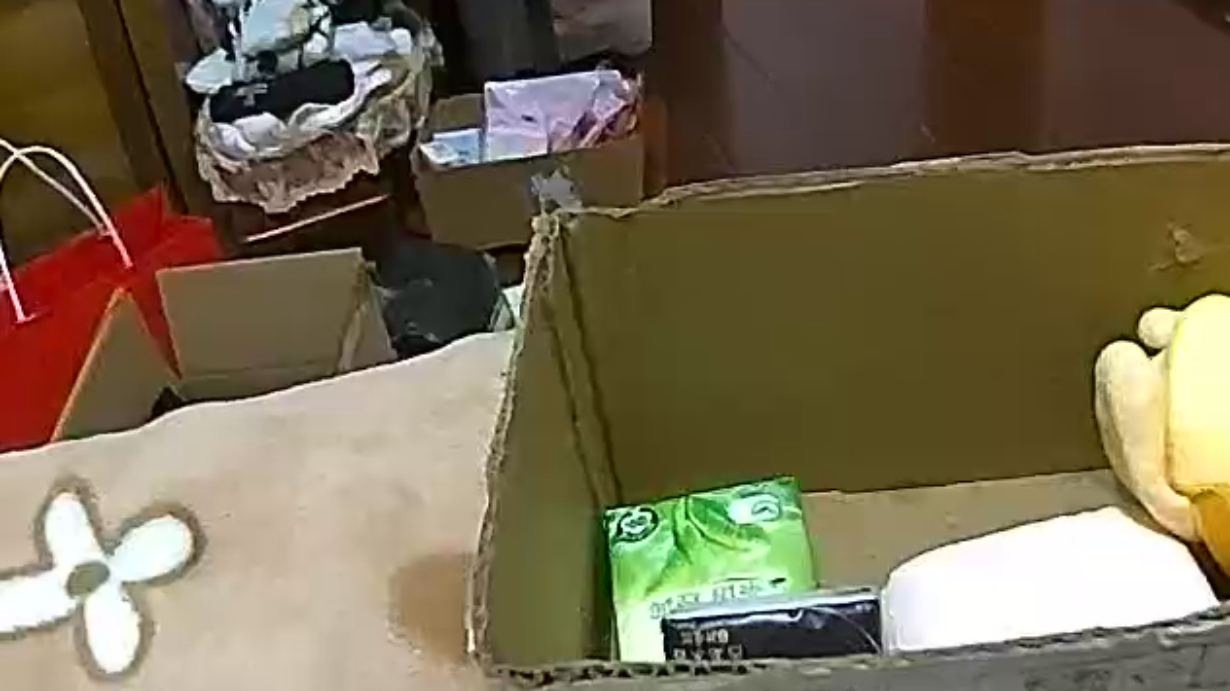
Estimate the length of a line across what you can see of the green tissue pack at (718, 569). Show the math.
True size ≈ 5.1 cm
Edges: (611, 589), (810, 553)
Apparent size = √((810 - 611)² + (589 - 553)²) = 202 px
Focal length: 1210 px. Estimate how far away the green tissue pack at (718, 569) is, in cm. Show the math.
Depth = focal length × true size / apparent size = 1210 × 5.1 / 202 = 30.5 cm
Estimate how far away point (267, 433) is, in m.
0.410
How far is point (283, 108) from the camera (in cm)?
114.4
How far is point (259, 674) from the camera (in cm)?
32.9
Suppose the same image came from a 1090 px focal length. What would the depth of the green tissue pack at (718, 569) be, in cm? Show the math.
Depth = focal length × true size / apparent size = 1090 × 5.1 / 202 = 27.5 cm
